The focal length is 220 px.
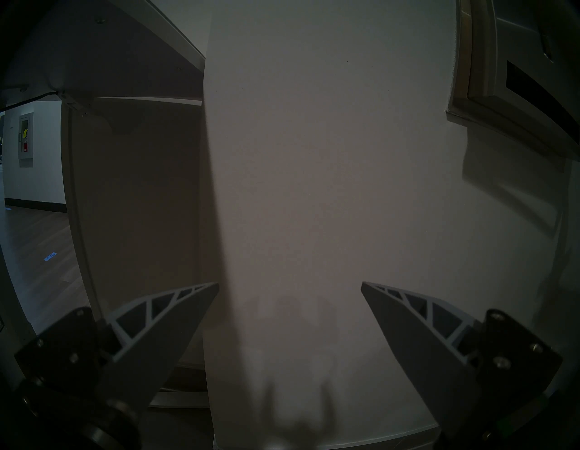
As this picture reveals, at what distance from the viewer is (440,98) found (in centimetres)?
23.1

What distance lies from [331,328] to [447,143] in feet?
0.924

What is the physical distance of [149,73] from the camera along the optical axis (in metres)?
0.217

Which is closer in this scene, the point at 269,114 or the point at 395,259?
the point at 269,114

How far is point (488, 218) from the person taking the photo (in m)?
0.280

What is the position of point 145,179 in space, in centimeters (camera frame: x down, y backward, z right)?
(-8.6, -38.2, -26.6)

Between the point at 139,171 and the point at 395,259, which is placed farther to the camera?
the point at 139,171

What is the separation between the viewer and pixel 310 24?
0.202 m

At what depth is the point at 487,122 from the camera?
9.41 inches

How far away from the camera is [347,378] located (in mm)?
318

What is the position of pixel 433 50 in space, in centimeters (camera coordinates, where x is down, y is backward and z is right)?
(-21.1, -21.5, 17.3)

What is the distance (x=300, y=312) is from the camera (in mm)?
281

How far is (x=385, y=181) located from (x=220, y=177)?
0.611ft

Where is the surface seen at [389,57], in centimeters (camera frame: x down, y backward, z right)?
(-18.7, -21.5, 11.1)

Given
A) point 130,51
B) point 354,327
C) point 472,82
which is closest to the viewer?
point 130,51

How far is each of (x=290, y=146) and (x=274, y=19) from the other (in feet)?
0.452

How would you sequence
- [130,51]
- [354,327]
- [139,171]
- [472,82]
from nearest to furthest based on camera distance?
[130,51] < [472,82] < [354,327] < [139,171]

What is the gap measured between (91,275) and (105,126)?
0.320m

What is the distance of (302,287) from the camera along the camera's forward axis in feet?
0.895

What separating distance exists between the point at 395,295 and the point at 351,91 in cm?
21.7

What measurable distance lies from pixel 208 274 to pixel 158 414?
1.282 feet

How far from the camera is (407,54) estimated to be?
215 millimetres

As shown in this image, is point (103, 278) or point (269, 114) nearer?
point (269, 114)
